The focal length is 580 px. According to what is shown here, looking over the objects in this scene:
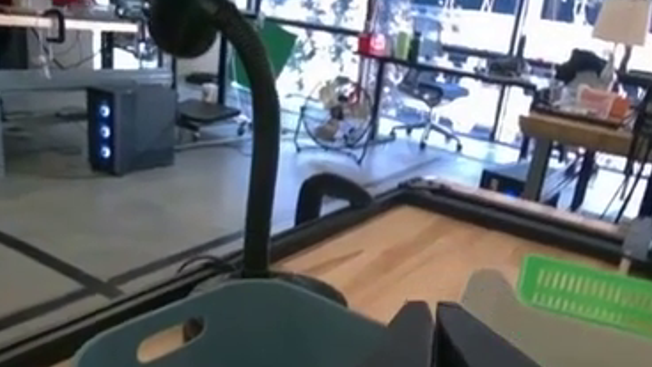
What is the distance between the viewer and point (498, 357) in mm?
77

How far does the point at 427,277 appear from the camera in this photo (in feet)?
1.953

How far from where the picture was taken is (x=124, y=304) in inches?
17.94

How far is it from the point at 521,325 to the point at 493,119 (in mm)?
4064

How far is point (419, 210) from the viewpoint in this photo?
819 millimetres

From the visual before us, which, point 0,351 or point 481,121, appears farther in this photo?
point 481,121

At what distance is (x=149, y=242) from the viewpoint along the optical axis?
2.701 m

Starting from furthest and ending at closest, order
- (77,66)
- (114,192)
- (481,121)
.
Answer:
(481,121) → (77,66) → (114,192)

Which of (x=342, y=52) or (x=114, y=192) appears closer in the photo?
(x=114, y=192)

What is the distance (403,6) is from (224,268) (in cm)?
418.9

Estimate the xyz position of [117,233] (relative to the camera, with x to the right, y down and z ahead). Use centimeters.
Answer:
(-95.6, 23.6, 275.3)

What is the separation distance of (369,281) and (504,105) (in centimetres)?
391.3

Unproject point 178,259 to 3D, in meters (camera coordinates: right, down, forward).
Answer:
(-0.633, 0.334, 2.541)

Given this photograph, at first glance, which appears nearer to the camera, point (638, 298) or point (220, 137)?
point (638, 298)

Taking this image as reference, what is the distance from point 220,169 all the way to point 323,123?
114.3 centimetres

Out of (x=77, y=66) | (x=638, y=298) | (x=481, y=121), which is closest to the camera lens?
(x=638, y=298)

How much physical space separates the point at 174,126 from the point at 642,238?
3.422 meters

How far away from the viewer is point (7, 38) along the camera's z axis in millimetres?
3491

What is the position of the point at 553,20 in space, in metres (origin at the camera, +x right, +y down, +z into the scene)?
(1.575, -1.124, 3.913)

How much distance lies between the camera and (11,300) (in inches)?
82.59

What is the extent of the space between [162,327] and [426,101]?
4.288m

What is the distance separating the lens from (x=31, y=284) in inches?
87.40

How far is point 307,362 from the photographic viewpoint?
0.365 m
